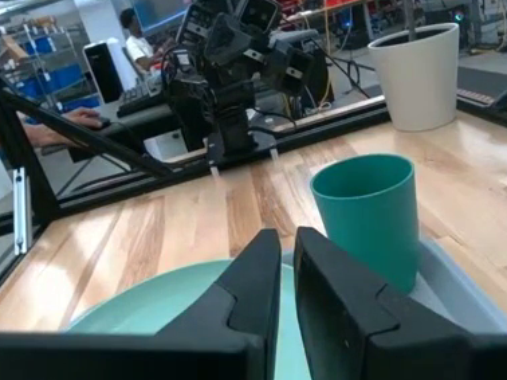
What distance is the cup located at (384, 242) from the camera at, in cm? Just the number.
31.4
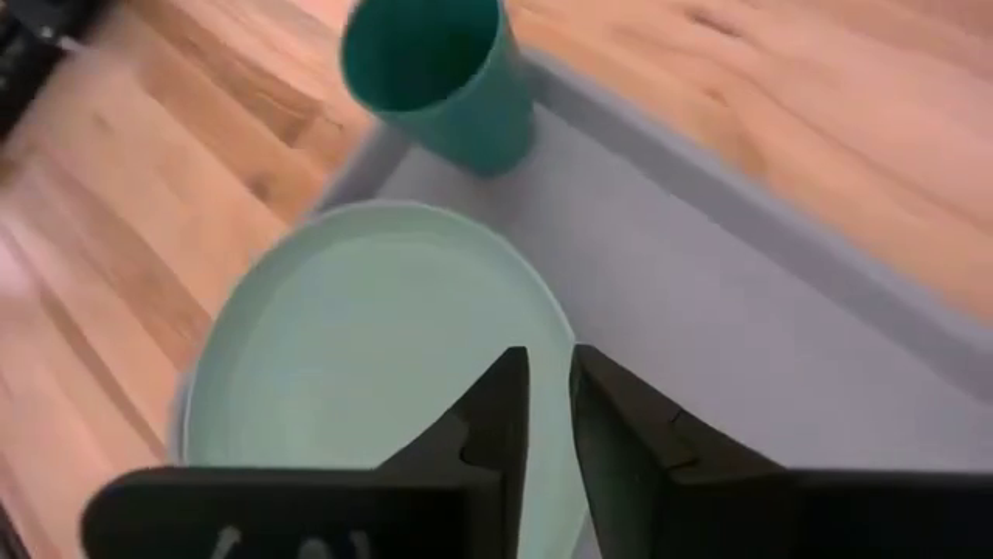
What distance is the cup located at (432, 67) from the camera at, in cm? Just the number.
27.1
